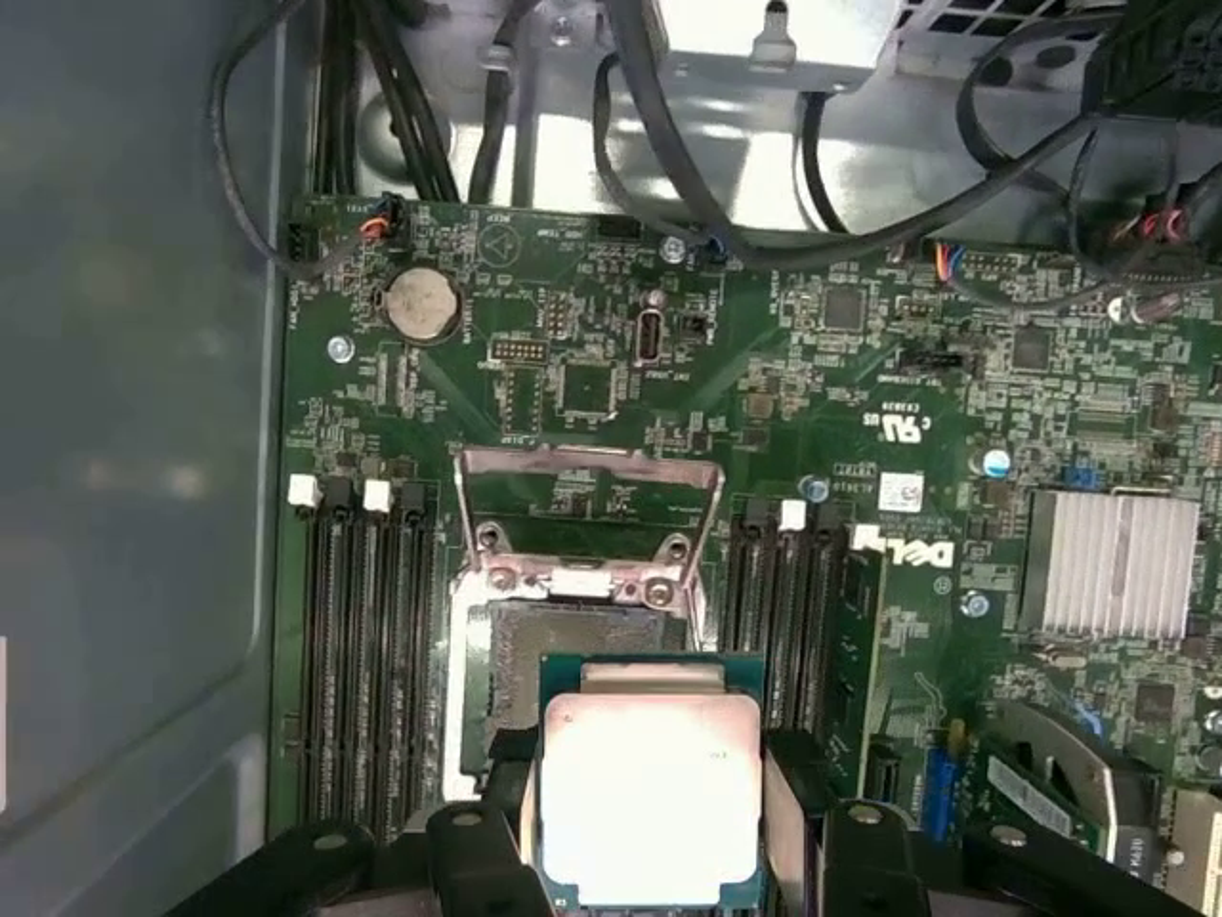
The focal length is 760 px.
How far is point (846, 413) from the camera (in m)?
0.228
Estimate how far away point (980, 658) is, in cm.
23.5
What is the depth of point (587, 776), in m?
0.144
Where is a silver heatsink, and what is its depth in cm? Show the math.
Position in the image: (1110, 554)
Endpoints: (1028, 556), (1190, 572)
Apparent size = sqrt((1190 - 1028)**2 + (572 - 556)**2) = 163 px
Physical size ~ 4.7 cm
Distance from the camera = focal length * physical size / apparent size = 760 * 4.7 / 163 = 21.9 cm
